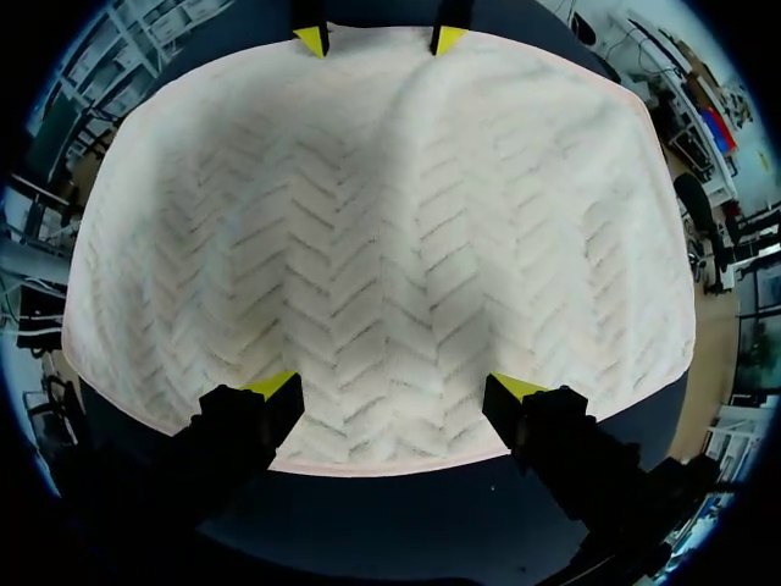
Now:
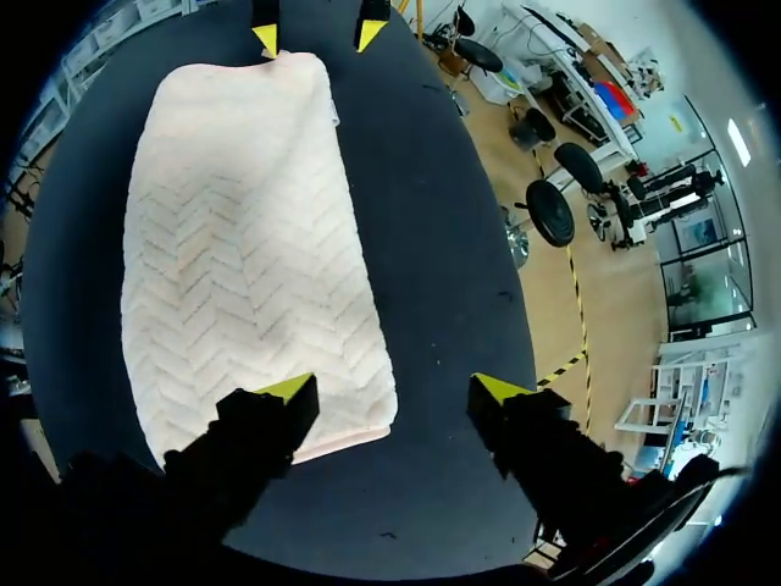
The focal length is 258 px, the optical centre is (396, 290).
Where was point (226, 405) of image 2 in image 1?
on the gripper
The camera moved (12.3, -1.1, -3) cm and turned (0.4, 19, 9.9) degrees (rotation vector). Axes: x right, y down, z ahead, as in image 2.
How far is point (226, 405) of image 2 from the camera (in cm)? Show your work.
Match in image 1: it moves with the camera, so can't triangulate
Depth ≈ 6.6 cm
